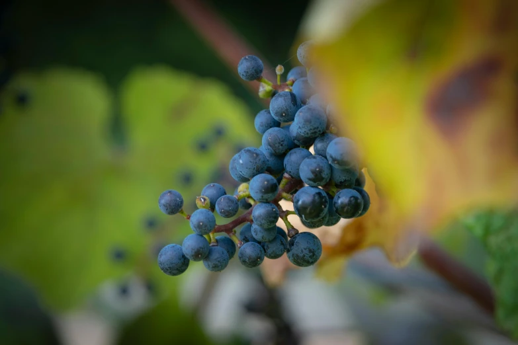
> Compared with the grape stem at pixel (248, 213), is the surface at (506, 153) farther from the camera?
Nope
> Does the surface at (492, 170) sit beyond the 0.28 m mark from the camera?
Nope
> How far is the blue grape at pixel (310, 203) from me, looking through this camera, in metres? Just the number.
0.241
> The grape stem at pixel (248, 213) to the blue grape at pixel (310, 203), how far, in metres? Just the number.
0.029
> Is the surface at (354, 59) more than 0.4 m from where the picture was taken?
Nope
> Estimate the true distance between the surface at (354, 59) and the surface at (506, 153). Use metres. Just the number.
0.049
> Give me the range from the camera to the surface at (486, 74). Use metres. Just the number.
0.202
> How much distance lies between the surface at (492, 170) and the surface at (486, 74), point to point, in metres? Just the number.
0.028
